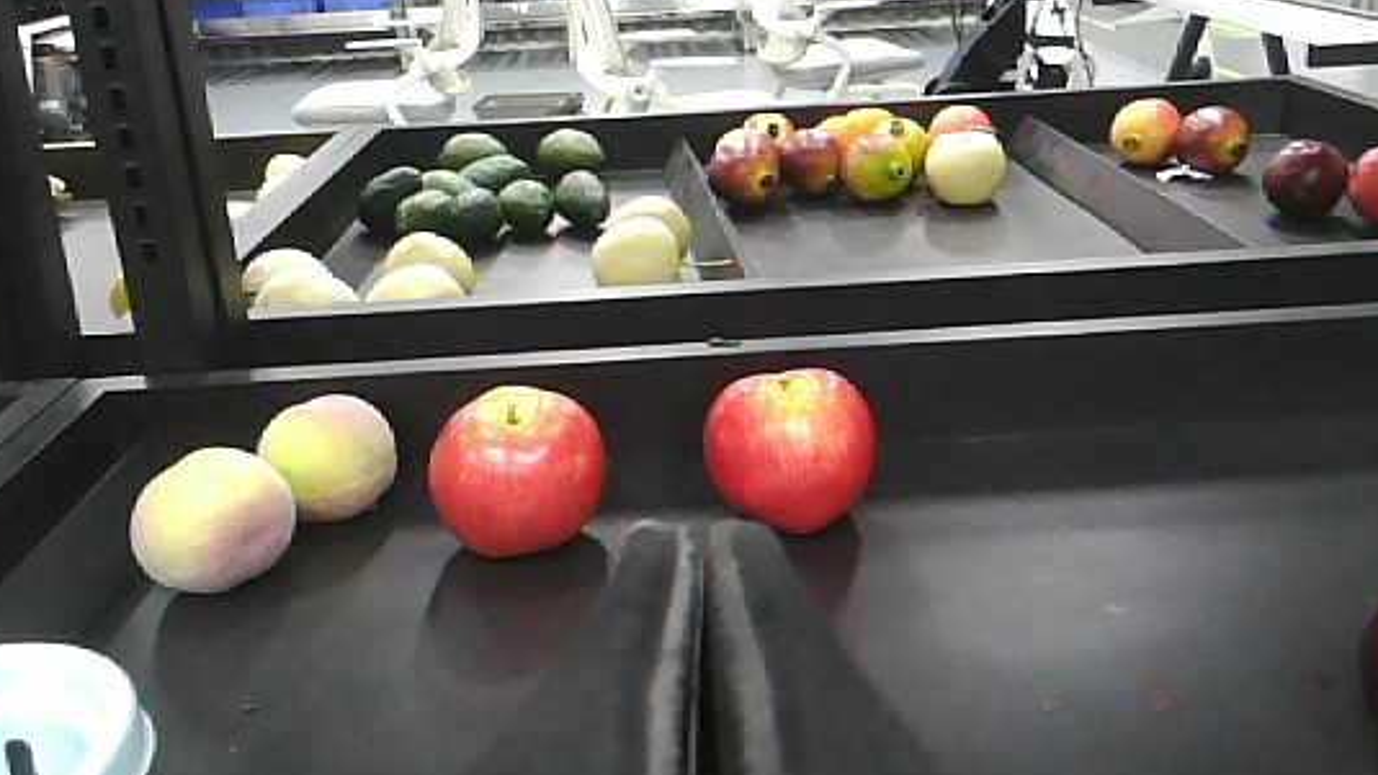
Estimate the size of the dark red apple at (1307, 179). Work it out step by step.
True size ≈ 7.2 cm
Edge pixels: (1278, 150), (1333, 205)
Size in the image = √((1333 − 1278)² + (205 − 150)²) = 78 px
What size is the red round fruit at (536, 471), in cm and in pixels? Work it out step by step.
True size ≈ 9.6 cm
Edge pixels: (428, 471), (604, 471)
Size in the image = 604 − 428 = 176 px
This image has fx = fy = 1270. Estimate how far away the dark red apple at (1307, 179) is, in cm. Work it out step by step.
Depth = focal length × true size / size in the image = 1270 × 7.2 / 78 = 117.2 cm
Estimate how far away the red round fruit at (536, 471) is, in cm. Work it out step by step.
Depth = focal length × true size / size in the image = 1270 × 9.6 / 176 = 69.3 cm
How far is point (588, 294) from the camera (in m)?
0.914
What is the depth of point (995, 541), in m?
0.703
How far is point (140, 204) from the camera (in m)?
0.804
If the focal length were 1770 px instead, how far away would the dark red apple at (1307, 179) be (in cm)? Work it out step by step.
Depth = focal length × true size / size in the image = 1770 × 7.2 / 78 = 163.4 cm
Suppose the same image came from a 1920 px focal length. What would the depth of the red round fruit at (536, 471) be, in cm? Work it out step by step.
Depth = focal length × true size / size in the image = 1920 × 9.6 / 176 = 104.7 cm
